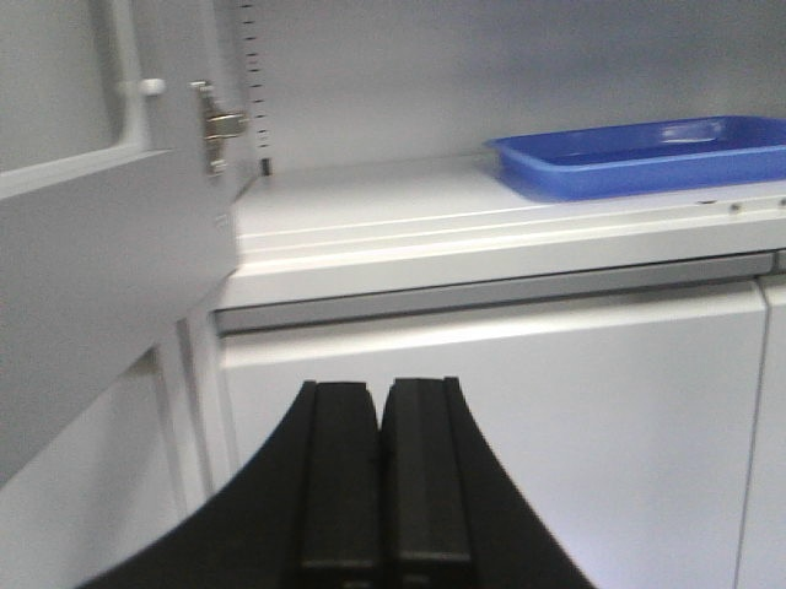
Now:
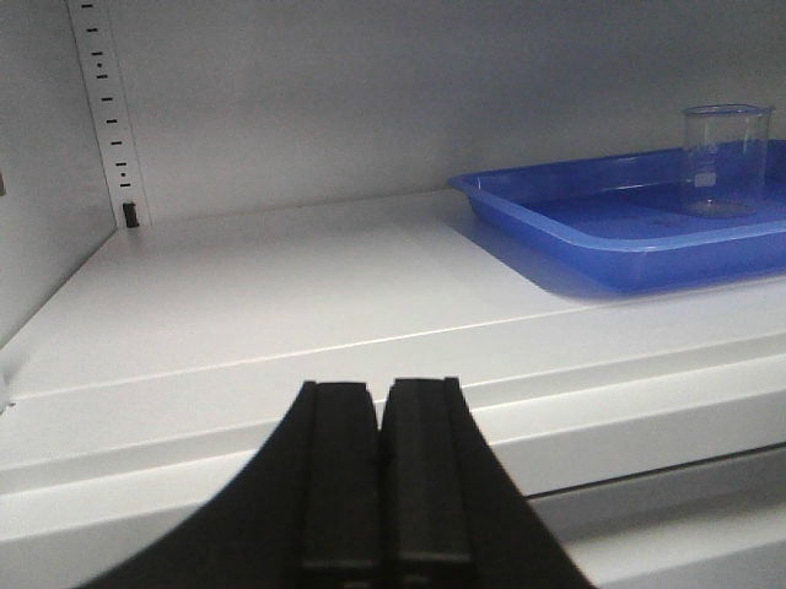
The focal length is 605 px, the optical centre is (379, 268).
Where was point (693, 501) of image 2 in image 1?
[581, 294]
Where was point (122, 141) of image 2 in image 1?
[264, 116]
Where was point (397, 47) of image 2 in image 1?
[456, 48]
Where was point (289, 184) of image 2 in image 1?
[374, 148]
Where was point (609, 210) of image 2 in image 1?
[596, 163]
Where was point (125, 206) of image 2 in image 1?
[263, 160]
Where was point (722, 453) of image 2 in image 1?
[594, 266]
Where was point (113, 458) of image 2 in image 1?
[295, 251]
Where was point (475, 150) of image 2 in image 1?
[514, 124]
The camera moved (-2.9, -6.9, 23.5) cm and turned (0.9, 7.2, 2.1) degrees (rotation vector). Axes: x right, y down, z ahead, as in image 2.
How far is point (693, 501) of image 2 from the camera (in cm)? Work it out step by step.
Same point in image 1: (581, 294)
Lens distortion: small
Without the rotation = (581, 294) rotated by (-0.9, -7.2, -2.1) degrees = (501, 297)
Shift in y = 297 - 501 = -204 px
Pixels from centre = 297 - 268 = 29 px
Depth = (focal length * move down - pixels from centre * move ahead) / shift = (605 * (-6.9) - 29 * 23.5) / (-204) = (-4174.5 - 681.5) / (-204) = -4856 / (-204) = 23.8 cm
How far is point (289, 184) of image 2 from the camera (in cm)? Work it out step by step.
Same point in image 1: (374, 148)
Lens distortion: small
Without the rotation = (374, 148) rotated by (-0.9, -7.2, -2.1) degrees = (293, 158)
Shift in y = 158 - 184 = -26 px
Pixels from centre = 158 - 268 = -110 px
Depth = (focal length * move down - pixels from centre * move ahead) / shift = (605 * (-6.9) - (-110) * 23.5) / (-26) = (-4174.5 - (-2585)) / (-26) = -1589.5 / (-26) = 61.1 cm
